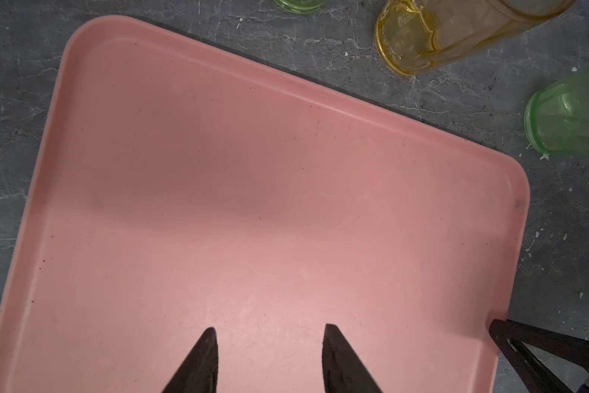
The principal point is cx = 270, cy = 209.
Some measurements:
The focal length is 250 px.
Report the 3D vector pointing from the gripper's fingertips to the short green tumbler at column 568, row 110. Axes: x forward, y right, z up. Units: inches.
(4.5, 9.7, 4.7)
